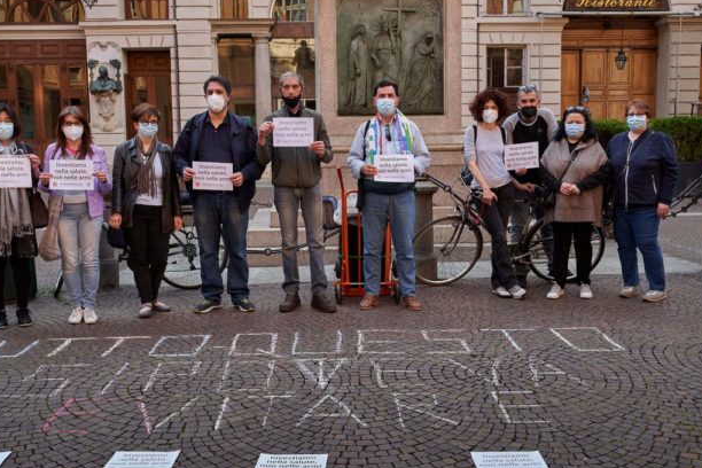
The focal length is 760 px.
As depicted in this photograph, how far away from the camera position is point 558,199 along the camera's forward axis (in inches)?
301

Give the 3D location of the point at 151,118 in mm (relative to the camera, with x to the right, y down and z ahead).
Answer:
(-1854, -1074, 7111)

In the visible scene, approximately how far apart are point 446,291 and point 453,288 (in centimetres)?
20

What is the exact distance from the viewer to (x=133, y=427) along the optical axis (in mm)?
4399

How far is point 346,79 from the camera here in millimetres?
9865

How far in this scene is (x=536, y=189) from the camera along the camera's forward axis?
7.97 metres

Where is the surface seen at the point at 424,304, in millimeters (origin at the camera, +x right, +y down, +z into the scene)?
(727, 694, 7522)

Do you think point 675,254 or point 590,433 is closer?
point 590,433

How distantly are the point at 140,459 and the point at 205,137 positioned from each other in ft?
12.6

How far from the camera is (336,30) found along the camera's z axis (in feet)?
31.9

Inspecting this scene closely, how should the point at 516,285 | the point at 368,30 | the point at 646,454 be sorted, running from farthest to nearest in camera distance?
the point at 368,30, the point at 516,285, the point at 646,454

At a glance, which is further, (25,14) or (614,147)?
(25,14)

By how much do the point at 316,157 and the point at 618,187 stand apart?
304cm

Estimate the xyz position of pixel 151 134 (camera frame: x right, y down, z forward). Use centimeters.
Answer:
(-185, -92, 711)

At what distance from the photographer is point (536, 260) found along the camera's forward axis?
8405 millimetres

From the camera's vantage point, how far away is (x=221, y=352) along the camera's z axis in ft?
19.4

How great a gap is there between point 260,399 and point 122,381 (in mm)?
1086

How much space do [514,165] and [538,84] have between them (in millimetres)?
19842

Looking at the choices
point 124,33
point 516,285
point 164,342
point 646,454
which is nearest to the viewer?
point 646,454

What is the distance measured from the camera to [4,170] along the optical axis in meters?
6.56

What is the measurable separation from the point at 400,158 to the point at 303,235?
3.31 meters

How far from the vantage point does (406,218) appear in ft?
23.7

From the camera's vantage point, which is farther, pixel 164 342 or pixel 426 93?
pixel 426 93
